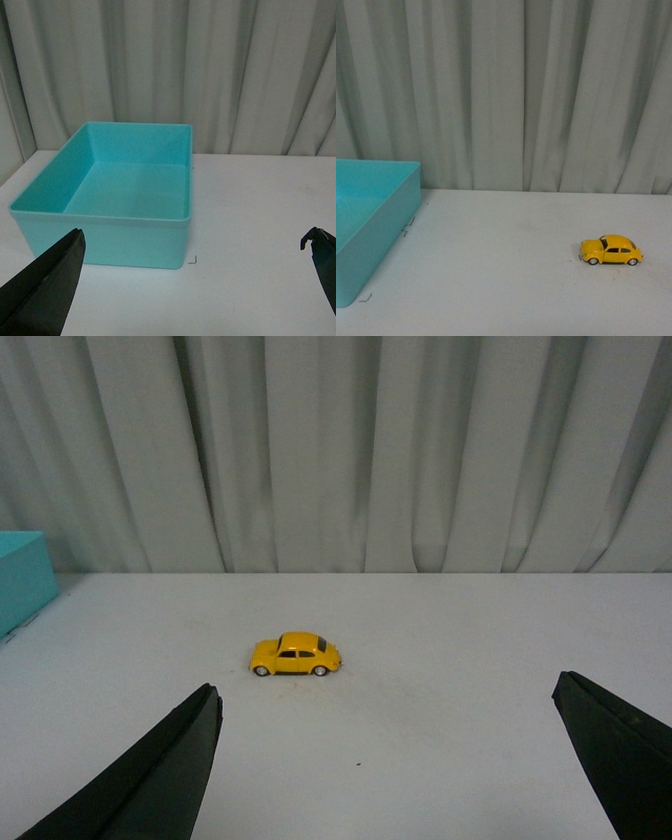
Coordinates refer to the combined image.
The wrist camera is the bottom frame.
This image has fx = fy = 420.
With 60 cm more along my pointing direction, would I still be short of the yellow beetle toy at 296,654?
Answer:
No
How big is the sideways gap from the hand to the yellow beetle toy at 296,654, and which way? In cm, please.
Answer:
left 5.3
